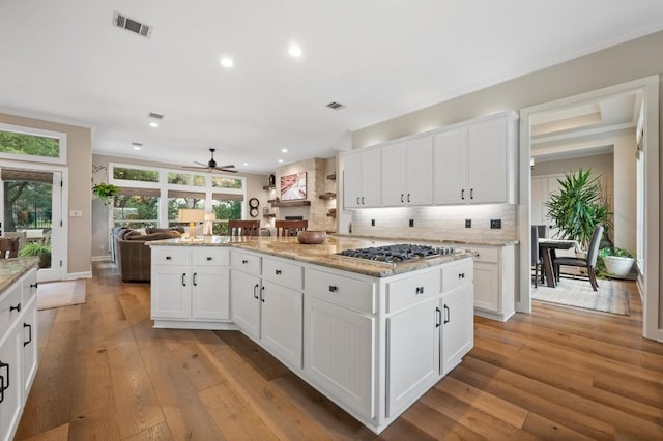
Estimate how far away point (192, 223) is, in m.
3.06
